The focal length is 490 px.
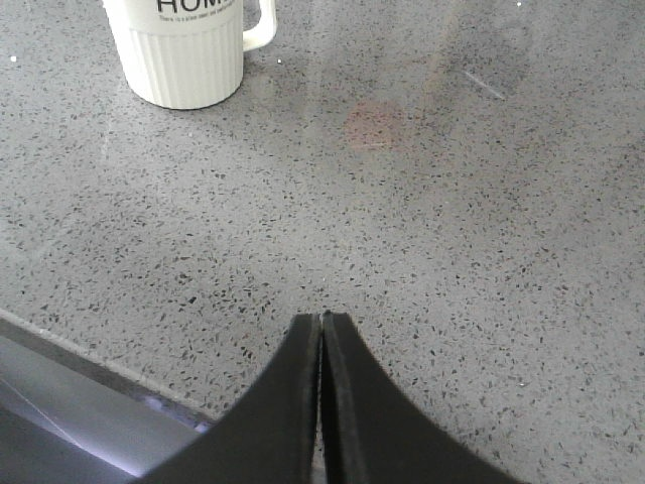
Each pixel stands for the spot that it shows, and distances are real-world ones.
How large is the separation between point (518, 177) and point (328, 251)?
13.4cm

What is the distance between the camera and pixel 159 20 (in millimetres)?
260

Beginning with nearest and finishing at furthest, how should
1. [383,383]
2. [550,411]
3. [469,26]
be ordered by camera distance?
[383,383], [550,411], [469,26]

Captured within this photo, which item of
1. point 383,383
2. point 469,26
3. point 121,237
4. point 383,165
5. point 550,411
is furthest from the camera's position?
point 469,26

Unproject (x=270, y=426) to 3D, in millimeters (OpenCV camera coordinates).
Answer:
(-7, 27, 70)

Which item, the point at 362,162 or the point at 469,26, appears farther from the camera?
the point at 469,26

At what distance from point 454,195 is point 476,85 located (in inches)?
4.45

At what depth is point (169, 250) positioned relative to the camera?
0.247 meters

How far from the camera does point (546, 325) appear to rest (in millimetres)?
242

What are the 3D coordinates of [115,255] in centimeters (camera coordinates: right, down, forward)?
(-9.9, 1.2, 24.2)

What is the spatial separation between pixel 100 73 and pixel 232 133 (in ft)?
0.324

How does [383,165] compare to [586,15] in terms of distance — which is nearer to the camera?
[383,165]

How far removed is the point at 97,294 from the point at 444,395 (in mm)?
162

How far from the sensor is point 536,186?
0.991 feet

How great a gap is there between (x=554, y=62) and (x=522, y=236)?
0.611 feet

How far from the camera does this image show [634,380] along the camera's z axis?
0.229 meters

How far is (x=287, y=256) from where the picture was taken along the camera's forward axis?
25.1 cm

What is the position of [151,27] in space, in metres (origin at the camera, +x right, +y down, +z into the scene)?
(-0.088, -0.107, 0.264)

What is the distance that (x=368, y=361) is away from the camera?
9.0 cm

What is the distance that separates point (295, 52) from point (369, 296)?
0.200m

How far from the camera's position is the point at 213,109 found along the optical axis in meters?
0.311

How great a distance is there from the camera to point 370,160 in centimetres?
30.1

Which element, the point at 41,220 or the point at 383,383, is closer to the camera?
the point at 383,383
